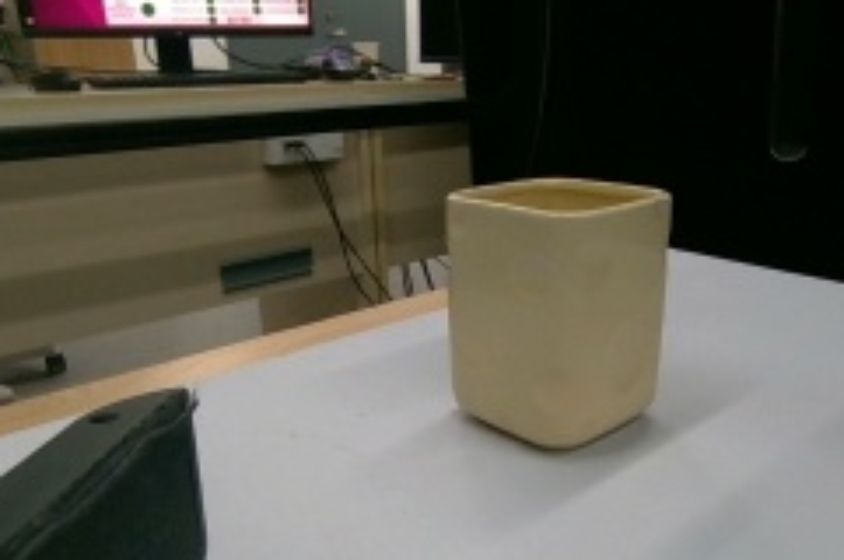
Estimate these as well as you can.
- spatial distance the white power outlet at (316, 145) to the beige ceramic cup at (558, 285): 135.5 cm.
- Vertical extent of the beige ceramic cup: 10.9 cm.
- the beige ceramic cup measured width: 9.6 cm.
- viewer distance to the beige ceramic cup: 30.9 cm.
